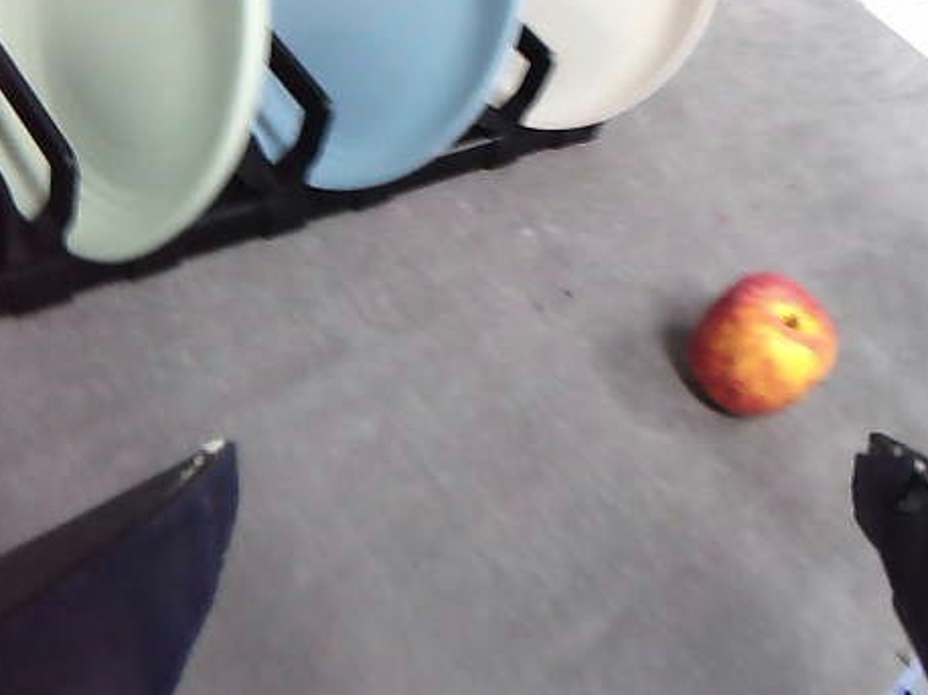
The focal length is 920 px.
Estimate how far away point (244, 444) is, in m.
0.39
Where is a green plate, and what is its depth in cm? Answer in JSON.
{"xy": [110, 7], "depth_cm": 40.4}
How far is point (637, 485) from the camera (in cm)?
45.7
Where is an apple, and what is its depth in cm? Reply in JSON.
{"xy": [766, 345], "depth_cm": 47.2}
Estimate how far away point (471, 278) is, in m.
0.51
